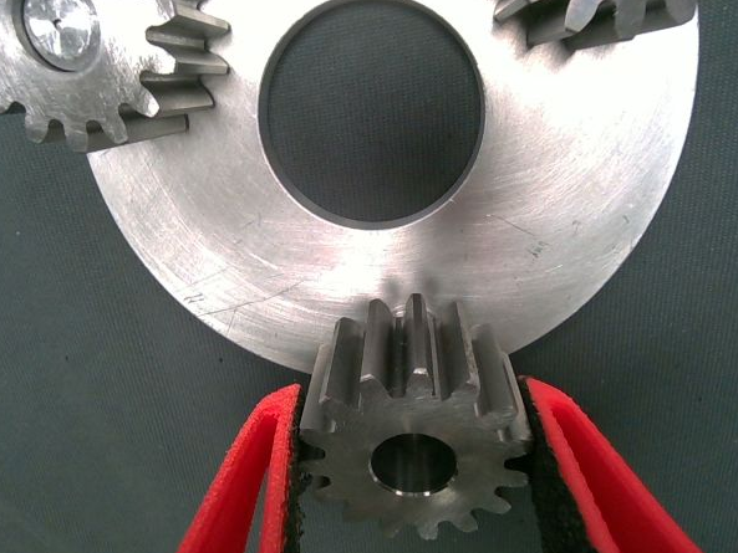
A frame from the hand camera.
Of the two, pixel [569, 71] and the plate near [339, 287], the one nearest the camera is pixel [569, 71].
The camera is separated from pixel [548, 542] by 7.7 cm.
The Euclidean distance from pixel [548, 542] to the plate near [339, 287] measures 6.9 cm.
